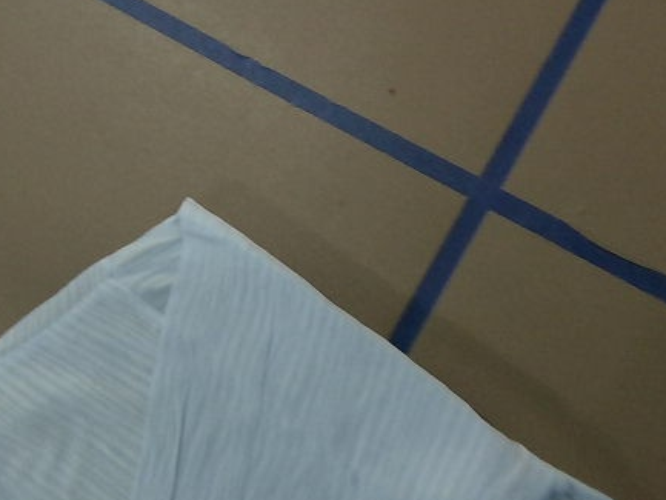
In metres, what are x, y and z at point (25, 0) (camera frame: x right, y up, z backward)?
(-0.163, 0.132, -0.367)

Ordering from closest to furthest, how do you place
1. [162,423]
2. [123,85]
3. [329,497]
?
[329,497] < [162,423] < [123,85]

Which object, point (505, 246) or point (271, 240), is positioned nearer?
point (505, 246)

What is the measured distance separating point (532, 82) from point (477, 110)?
26 mm

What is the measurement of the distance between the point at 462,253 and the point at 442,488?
3.77 inches

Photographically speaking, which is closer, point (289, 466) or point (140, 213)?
point (289, 466)

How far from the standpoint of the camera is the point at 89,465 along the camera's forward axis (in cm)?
32.7

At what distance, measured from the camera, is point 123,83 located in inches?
13.71

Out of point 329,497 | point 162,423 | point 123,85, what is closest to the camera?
point 329,497

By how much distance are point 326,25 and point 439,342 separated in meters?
0.154

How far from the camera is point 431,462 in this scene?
0.955 feet

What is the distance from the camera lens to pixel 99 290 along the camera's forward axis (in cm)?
33.5

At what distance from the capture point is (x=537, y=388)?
0.292 metres

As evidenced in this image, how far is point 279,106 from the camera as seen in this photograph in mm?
329

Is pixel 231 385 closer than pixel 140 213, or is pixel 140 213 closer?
pixel 231 385

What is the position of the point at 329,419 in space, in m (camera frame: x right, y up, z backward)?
(-0.001, -0.069, -0.292)

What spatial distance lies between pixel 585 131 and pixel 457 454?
0.143 m

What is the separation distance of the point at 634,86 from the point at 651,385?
121 millimetres

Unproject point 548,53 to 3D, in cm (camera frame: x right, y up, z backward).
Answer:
(9.2, 8.5, -30.6)

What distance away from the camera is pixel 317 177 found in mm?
321

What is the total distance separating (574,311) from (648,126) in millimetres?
82

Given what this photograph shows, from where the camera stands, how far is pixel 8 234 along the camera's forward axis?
0.352 m

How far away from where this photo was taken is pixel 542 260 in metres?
0.297
